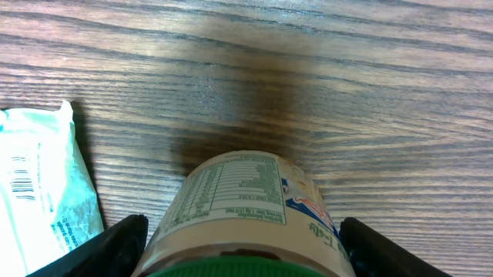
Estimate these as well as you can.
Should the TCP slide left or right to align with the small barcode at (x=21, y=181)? Left
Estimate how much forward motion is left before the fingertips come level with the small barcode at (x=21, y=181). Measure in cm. 1.1 centimetres
